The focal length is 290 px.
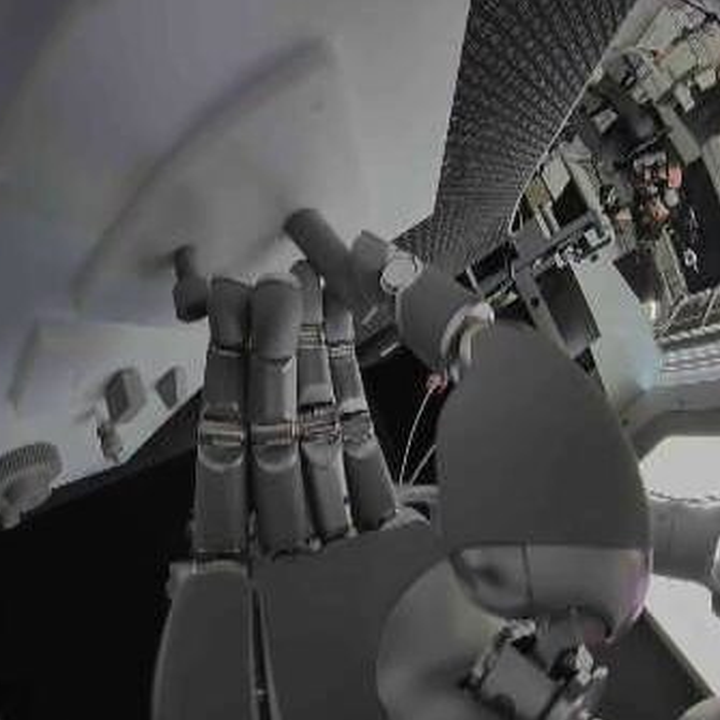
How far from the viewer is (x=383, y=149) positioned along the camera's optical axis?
0.393 ft

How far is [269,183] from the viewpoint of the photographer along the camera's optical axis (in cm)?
9.7

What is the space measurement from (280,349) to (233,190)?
0.048 metres

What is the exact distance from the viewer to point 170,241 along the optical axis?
0.090 m

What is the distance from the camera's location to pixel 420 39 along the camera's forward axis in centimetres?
7.4

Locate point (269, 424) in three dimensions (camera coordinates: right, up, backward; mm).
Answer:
(-29, -16, -90)

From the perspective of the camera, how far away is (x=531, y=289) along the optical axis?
101.2 cm

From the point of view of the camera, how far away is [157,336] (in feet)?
0.437

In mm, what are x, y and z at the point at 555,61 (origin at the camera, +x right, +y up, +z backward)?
(105, 139, -104)

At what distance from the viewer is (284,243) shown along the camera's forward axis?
0.456 ft

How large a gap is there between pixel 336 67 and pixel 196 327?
0.430ft

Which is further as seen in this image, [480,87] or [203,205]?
[480,87]

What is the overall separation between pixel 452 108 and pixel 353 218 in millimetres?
72

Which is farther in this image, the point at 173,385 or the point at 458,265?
the point at 458,265

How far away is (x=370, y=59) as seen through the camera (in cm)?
7.5

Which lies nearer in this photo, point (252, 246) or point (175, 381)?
point (252, 246)
